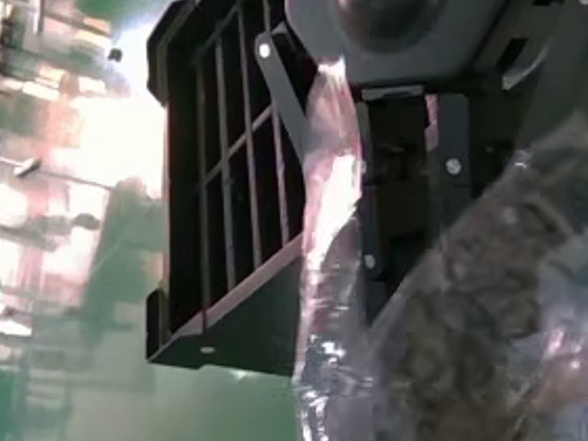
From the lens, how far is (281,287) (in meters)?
0.53

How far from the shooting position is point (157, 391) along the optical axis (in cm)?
339.4

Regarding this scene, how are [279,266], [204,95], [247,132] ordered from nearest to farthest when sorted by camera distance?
1. [279,266]
2. [247,132]
3. [204,95]

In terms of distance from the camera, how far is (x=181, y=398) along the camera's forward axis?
3185mm

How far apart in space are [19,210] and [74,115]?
1053mm

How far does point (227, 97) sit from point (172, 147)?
0.07m

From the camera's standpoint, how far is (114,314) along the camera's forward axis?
13.159 feet

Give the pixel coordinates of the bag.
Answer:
[473,385]

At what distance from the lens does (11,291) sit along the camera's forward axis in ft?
18.73

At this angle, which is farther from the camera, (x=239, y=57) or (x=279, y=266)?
(x=239, y=57)

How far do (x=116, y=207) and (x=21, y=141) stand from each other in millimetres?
2179

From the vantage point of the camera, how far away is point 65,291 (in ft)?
15.55

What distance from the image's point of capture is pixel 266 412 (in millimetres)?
2623

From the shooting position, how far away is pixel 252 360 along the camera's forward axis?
63.1cm

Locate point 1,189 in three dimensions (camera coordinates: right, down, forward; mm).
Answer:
(-2245, -233, 6349)

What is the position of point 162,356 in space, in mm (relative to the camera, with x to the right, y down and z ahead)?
(-100, 104, 619)

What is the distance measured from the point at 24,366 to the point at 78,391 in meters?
1.12

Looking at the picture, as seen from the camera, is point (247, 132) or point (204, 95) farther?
point (204, 95)
